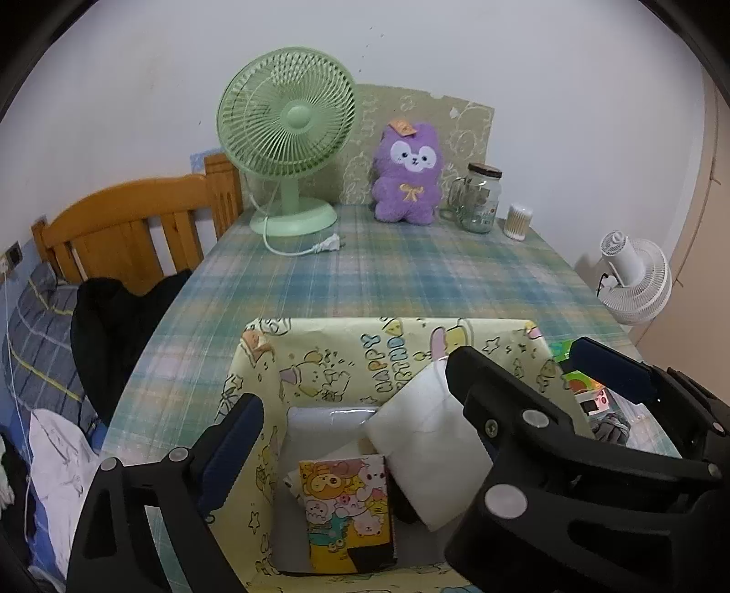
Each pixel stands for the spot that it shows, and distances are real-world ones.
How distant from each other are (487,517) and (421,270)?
38.7 centimetres

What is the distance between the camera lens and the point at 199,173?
488 millimetres

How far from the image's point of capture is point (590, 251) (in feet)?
2.27

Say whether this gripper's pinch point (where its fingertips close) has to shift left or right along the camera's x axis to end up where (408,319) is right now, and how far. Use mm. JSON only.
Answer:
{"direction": "right", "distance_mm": 24}

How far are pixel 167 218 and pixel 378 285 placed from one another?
1.901 feet

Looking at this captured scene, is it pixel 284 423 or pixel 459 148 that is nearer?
pixel 284 423

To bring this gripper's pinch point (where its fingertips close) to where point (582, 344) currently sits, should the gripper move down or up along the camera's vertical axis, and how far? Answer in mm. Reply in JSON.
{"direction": "up", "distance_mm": 21}

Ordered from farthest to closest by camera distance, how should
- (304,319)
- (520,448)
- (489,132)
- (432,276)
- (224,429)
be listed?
(489,132), (432,276), (304,319), (224,429), (520,448)

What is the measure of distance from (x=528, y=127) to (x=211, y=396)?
2.555 ft

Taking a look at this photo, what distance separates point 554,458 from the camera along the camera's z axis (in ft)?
0.15

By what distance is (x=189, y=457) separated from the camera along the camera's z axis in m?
0.07

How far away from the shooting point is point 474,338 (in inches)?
6.94

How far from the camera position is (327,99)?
0.31 metres

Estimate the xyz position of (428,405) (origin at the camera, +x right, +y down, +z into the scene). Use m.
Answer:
(0.036, 0.052, 0.160)

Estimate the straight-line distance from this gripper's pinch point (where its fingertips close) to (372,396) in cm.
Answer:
7.4

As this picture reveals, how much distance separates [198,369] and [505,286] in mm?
421

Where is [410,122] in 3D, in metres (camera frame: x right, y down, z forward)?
(0.088, -0.414, 0.479)

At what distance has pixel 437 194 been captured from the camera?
1.675 feet

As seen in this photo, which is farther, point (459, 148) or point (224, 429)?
point (459, 148)

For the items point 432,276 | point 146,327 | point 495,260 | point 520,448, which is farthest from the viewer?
point 146,327

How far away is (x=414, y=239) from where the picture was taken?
18.89 inches

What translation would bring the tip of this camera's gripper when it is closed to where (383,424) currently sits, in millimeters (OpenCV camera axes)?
(10, 31, 37)

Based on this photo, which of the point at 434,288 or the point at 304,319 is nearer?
the point at 304,319

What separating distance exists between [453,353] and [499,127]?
2.115 feet

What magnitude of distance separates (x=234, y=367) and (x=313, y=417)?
0.10 m

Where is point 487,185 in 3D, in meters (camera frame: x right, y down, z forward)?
(0.233, -0.263, 0.471)

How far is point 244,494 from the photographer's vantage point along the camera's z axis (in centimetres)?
11.1
